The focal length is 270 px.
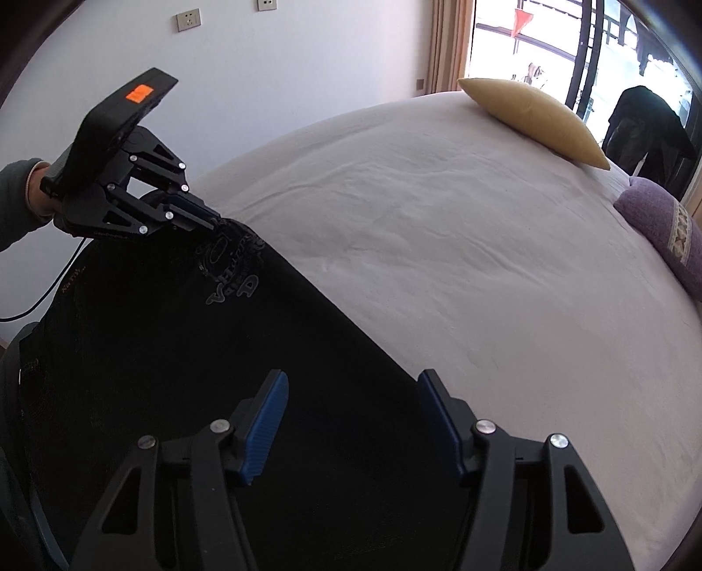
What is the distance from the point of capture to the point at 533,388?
183mm

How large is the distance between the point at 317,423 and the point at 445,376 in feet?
0.34

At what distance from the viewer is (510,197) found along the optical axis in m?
0.32

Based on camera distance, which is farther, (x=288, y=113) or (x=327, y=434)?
(x=288, y=113)

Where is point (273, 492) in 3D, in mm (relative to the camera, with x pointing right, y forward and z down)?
(-44, 123, 107)

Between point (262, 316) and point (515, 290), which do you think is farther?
point (515, 290)

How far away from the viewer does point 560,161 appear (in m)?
0.43

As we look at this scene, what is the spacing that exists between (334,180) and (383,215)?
0.09 meters

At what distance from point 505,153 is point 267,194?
438mm

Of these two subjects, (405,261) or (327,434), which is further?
(405,261)

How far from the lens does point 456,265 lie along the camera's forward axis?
248 mm

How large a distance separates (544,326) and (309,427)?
0.746 ft

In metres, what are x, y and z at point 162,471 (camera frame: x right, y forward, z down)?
(-0.056, 0.054, 0.049)

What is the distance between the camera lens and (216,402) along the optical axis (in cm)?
15.5

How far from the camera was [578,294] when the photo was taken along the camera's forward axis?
0.764ft

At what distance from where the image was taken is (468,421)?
0.08m

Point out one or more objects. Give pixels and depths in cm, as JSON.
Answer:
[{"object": "black pants", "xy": [184, 352], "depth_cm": 17.7}, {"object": "white sheet", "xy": [439, 264], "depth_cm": 24.8}]

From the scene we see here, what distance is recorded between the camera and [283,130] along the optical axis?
1.01 meters
